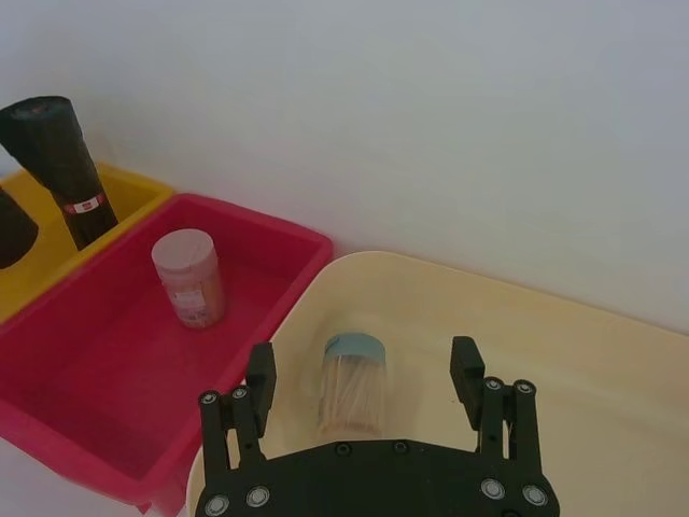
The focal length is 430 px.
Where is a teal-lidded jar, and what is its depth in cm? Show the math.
Pixel: (352, 377)
Opposite edges: (320, 384), (386, 388)
Size in the image = sqrt((386 - 320)^2 + (388 - 384)^2) = 66 px
True size: about 5.0 cm
Distance = focal length * true size / size in the image = 430 * 5.0 / 66 = 32.6 cm
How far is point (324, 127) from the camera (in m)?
0.33
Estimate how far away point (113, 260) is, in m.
0.36
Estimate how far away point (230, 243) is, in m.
0.43
